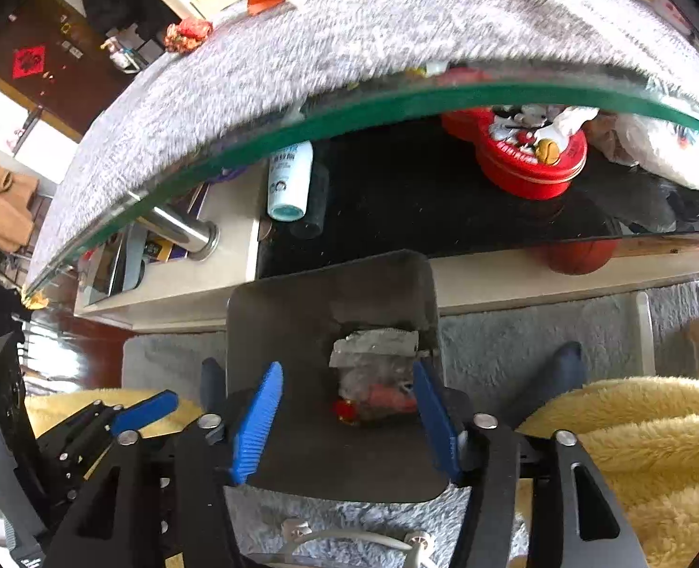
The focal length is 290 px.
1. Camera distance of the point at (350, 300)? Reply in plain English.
Looking through the camera, the point at (350, 300) is about 0.228 m away.
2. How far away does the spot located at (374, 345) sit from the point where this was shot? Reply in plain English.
The spot located at (374, 345) lies at roughly 0.211 m from the camera.
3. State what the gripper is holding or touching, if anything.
Nothing
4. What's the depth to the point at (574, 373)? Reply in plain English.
Along the camera's viewing axis, the point at (574, 373) is 0.316 m out.
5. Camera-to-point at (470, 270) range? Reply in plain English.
The point at (470, 270) appears at a camera distance of 0.363 m.
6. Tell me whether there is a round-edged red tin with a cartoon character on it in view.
Yes, a red tin with a cartoon character on it is on the black shelf.
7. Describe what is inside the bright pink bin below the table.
The bin is dark grey or black rather than pink, and it has some clear and red plastic rubbish inside.
